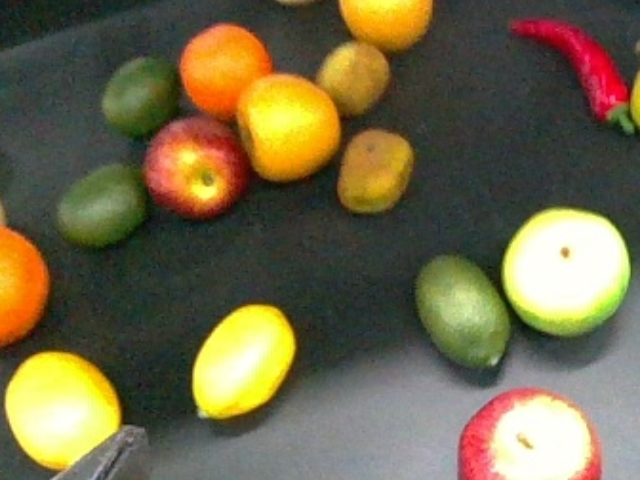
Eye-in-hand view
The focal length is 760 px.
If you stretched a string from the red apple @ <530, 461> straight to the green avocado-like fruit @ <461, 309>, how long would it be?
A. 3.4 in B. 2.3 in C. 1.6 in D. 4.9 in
D
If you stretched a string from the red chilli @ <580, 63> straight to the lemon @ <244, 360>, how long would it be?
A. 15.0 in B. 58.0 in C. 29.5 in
A
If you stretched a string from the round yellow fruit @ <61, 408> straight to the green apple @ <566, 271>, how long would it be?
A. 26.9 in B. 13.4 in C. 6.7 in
B
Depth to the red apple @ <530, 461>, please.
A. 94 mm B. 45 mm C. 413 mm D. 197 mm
C
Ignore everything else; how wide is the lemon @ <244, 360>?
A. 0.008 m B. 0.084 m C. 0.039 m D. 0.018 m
B
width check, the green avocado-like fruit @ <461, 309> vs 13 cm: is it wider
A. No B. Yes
A
